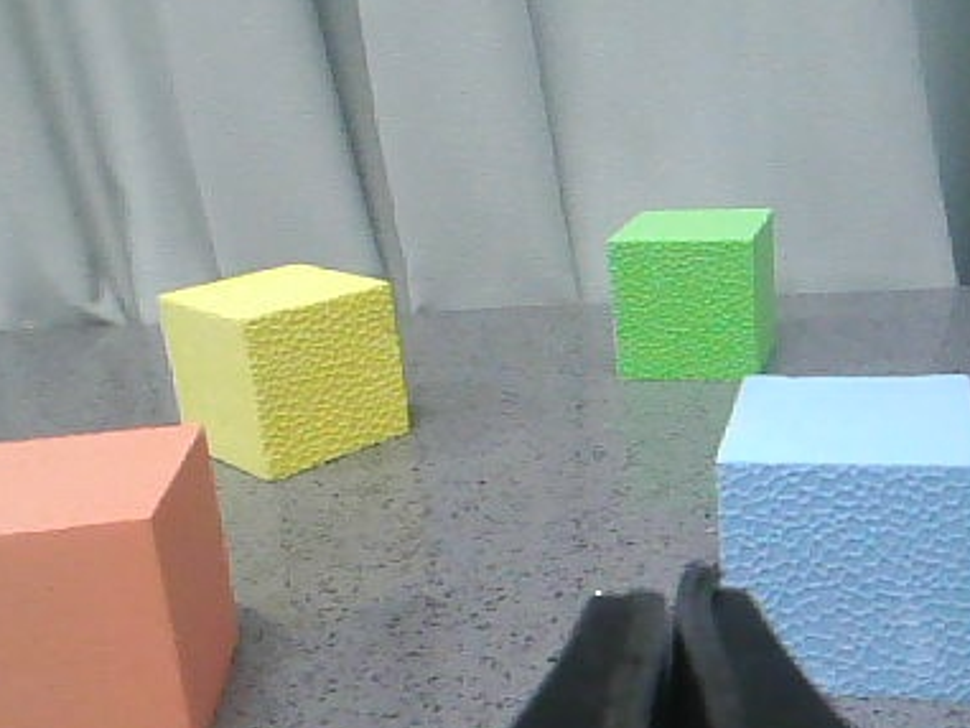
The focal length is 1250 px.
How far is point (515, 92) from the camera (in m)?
0.615
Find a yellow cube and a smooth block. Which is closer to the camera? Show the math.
Yellow cube: pixel (288, 365), depth: about 44.1 cm
Smooth block: pixel (849, 477), depth: about 27.9 cm
Depths: 27.9 < 44.1
Closer: smooth block
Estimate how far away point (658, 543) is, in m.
0.381
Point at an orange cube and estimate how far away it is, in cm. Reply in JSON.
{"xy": [44, 586], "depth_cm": 26.7}
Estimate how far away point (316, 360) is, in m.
0.450
